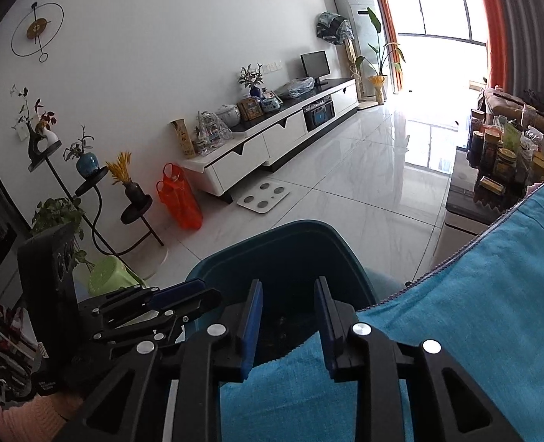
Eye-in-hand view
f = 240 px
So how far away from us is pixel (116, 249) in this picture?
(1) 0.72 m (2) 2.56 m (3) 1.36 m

3

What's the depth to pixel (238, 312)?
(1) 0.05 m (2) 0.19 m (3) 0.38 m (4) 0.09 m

4

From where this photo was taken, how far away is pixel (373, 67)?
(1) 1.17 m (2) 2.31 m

2

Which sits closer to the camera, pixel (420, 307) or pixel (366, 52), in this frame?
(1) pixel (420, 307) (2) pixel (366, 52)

1

